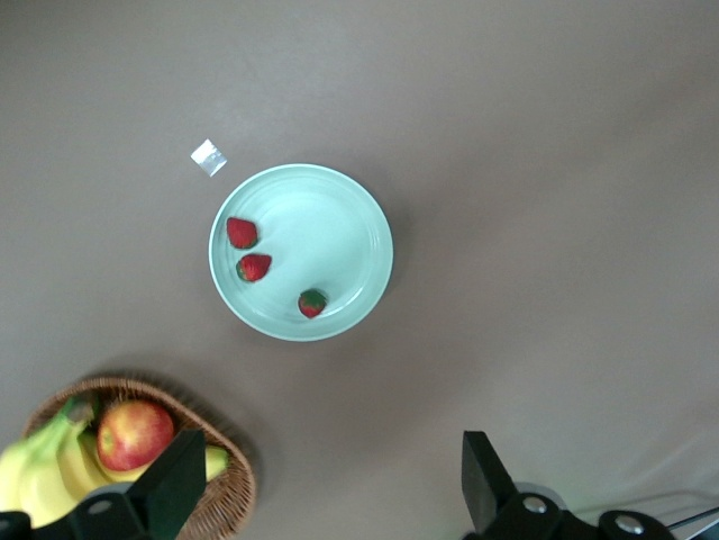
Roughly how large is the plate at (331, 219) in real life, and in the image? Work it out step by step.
True span ≈ 20.0 cm
Edge pixels: (208, 253), (393, 253)
Span in the image = 393 − 208 = 185 px
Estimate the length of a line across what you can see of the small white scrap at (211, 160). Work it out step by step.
True span ≈ 2.9 cm
Edge pixels: (198, 147), (219, 168)
Span in the image = √((219 − 198)² + (168 − 147)²) = 30 px
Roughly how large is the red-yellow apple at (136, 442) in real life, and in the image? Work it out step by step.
True span ≈ 7.1 cm
Edge pixels: (130, 401), (140, 468)
Span in the image = √((140 − 130)² + (468 − 401)²) = 68 px
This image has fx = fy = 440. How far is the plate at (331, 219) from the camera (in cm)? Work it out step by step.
Depth = focal length × true span / span in the image = 440 × 20.0 / 185 = 47.6 cm
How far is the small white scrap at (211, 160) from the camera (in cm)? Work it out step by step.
Depth = focal length × true span / span in the image = 440 × 2.9 / 30 = 42.5 cm
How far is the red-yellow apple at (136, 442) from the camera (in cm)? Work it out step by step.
Depth = focal length × true span / span in the image = 440 × 7.1 / 68 = 45.9 cm
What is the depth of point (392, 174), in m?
0.487
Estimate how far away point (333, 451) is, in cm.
57.6
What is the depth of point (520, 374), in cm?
57.6
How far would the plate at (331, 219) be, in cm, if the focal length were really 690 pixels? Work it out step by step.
Depth = focal length × true span / span in the image = 690 × 20.0 / 185 = 74.6 cm
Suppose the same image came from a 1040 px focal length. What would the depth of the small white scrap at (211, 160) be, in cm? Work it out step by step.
Depth = focal length × true span / span in the image = 1040 × 2.9 / 30 = 100.5 cm
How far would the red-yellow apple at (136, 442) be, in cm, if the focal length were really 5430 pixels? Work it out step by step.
Depth = focal length × true span / span in the image = 5430 × 7.1 / 68 = 567.0 cm
